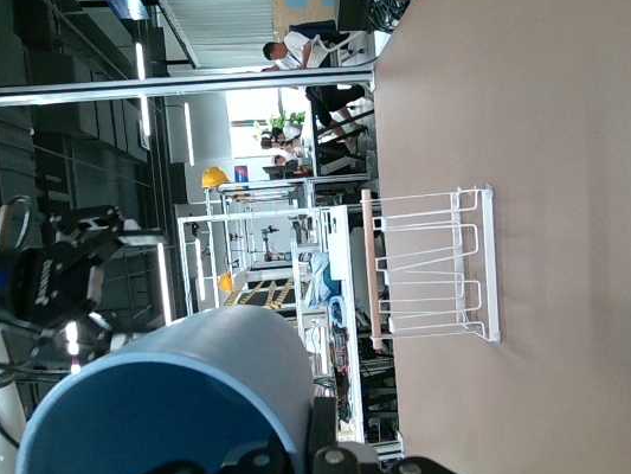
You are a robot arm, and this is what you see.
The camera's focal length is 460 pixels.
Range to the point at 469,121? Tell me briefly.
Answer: In camera coordinates, the point at 469,121 has a depth of 72.1 centimeters.
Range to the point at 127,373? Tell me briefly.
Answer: In camera coordinates, the point at 127,373 has a depth of 16.7 centimeters.
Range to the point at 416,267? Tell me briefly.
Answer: In camera coordinates, the point at 416,267 has a depth of 108.0 centimeters.
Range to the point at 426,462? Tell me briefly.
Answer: In camera coordinates, the point at 426,462 has a depth of 10.8 centimeters.
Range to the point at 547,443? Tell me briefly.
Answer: In camera coordinates, the point at 547,443 has a depth of 55.4 centimeters.
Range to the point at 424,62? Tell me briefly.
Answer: In camera coordinates, the point at 424,62 has a depth of 91.2 centimeters.
